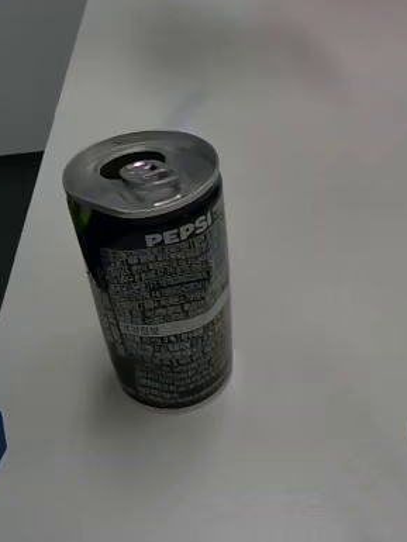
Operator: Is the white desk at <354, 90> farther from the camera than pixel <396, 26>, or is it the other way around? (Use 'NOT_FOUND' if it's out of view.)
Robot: Pixel <396, 26>.
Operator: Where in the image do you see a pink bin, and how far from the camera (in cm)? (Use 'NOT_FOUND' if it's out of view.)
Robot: NOT_FOUND
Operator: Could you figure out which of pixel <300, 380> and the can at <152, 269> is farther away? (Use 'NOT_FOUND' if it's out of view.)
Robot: Pixel <300, 380>.
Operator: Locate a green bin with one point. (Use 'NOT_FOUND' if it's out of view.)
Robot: NOT_FOUND
